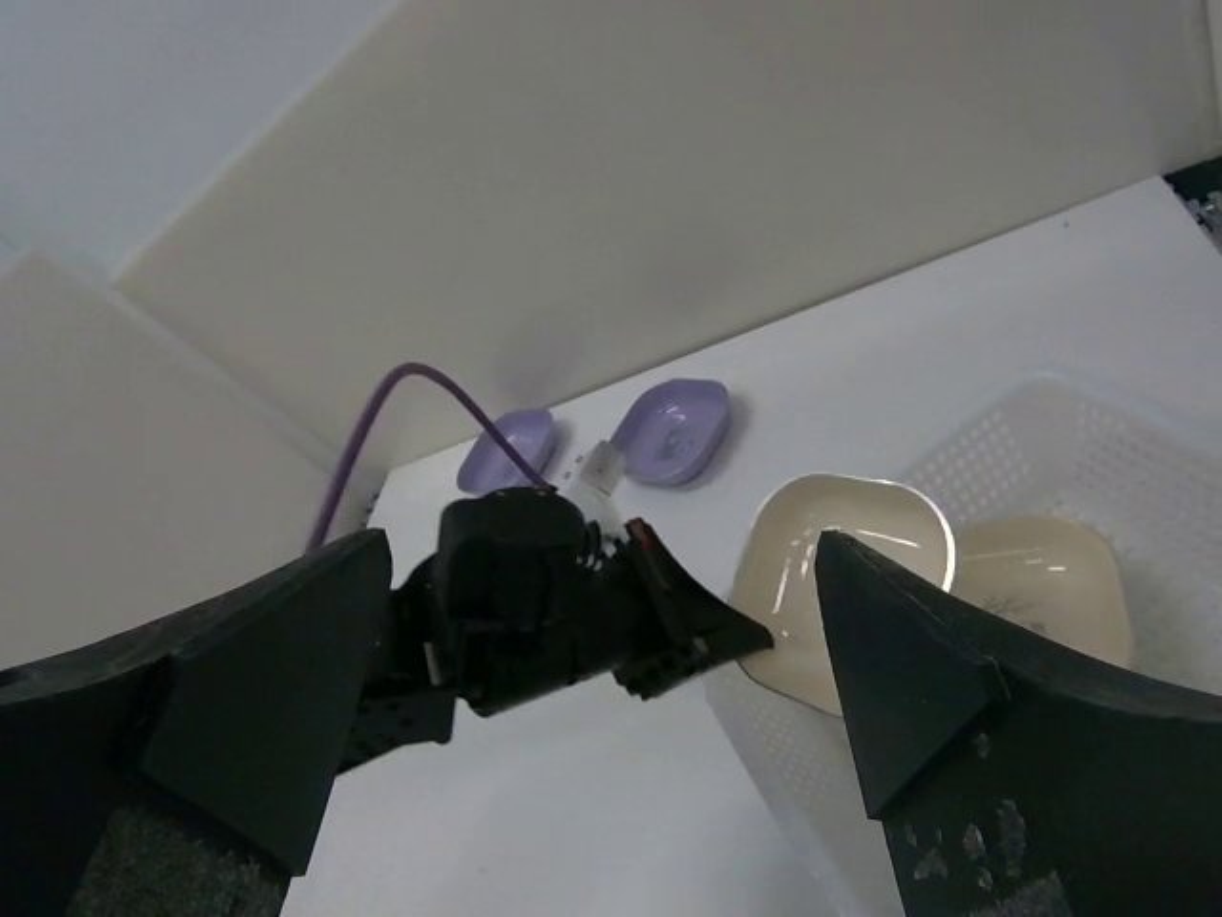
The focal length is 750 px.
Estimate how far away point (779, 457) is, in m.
0.783
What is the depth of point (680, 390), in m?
0.907
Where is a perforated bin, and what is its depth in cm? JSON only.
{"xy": [1062, 447], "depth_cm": 56.2}
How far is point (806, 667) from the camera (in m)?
0.493
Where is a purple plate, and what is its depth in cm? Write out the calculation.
Position in the image: (673, 428)
Endpoints: (637, 482), (705, 380)
Span in pixels = √((705 - 637)² + (482 - 380)²) = 123 px
Actual span ≈ 14.6 cm
Depth = focal length · actual span / span in pixels = 750 · 14.6 / 123 = 89.0 cm
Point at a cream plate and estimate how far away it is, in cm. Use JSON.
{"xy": [783, 568], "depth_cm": 52.9}
